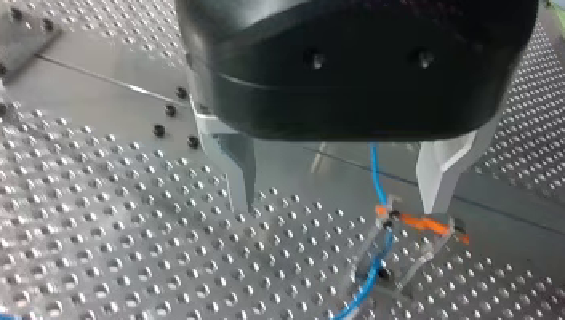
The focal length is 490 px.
Question: distance camera the point at <10, 189>
Options: 63.5 cm | 34.9 cm
Answer: 34.9 cm

Question: distance camera the point at <136, 136>
Options: 41.6 cm | 97.8 cm | 63.8 cm
Answer: 41.6 cm

Question: distance camera the point at <29, 100>
Options: 41.2 cm | 28.1 cm
Answer: 41.2 cm

Question: distance camera the point at <480, 308>
Options: 25.6 cm | 38.5 cm | 17.1 cm
Answer: 38.5 cm

Question: distance camera the point at <56, 264>
Options: 31.8 cm | 66.1 cm
Answer: 31.8 cm

Question: distance camera the point at <540, 120>
Options: 63.5 cm | 126.1 cm | 32.0 cm
Answer: 63.5 cm

Question: Work out how far the point at <152, 104> is from the camera's viewpoint.
Options: 30.1 cm | 44.9 cm
Answer: 44.9 cm

